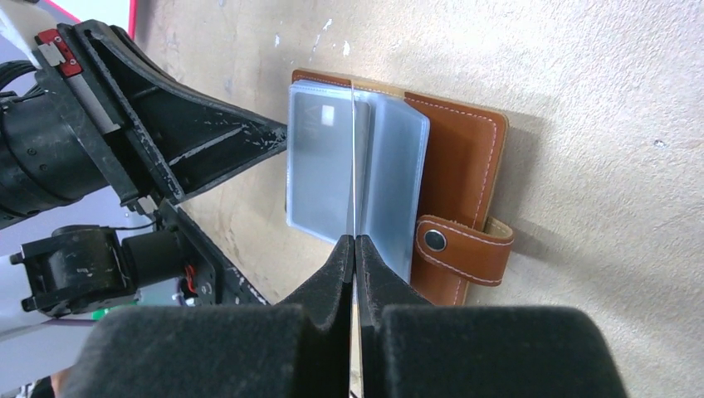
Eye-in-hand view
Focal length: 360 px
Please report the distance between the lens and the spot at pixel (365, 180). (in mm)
Estimated at 195 millimeters.
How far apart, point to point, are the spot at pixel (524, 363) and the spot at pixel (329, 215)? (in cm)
Somewhere around 19.3 centimeters.
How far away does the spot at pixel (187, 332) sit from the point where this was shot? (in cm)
I'd say 3.2 centimeters.
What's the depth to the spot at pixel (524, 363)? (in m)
Close to 0.031 meters.
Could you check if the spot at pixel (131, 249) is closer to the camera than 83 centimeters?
Yes.
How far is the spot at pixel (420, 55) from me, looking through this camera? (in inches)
Maybe 6.7 inches.
